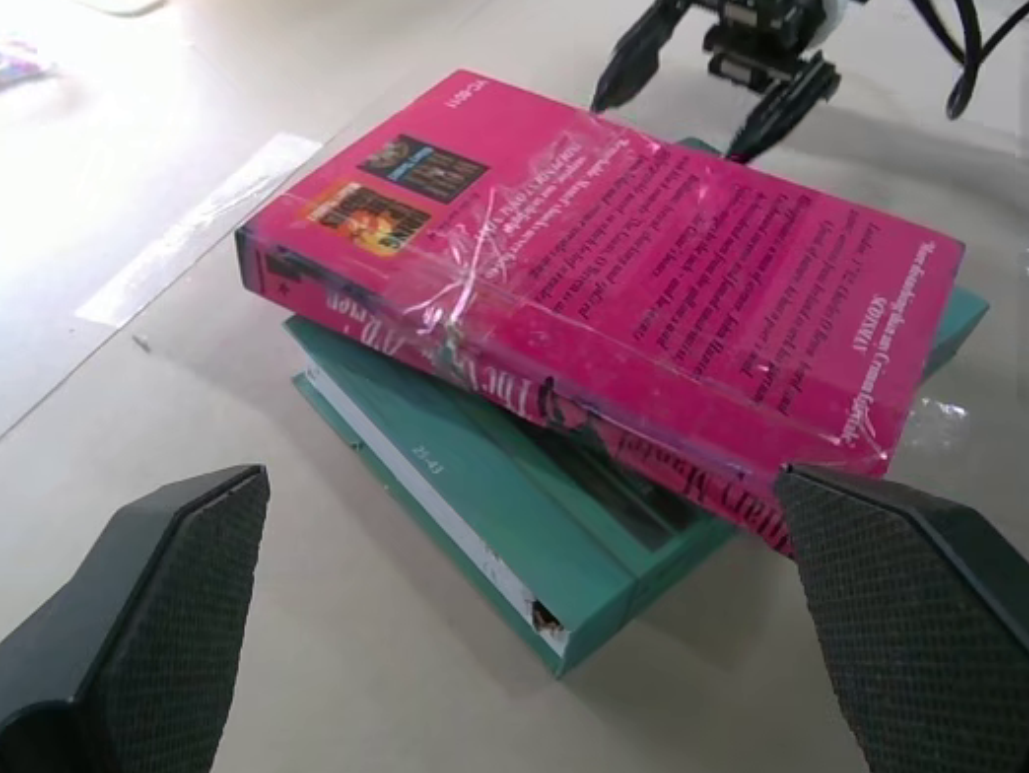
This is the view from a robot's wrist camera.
physical length of the book: 230 mm
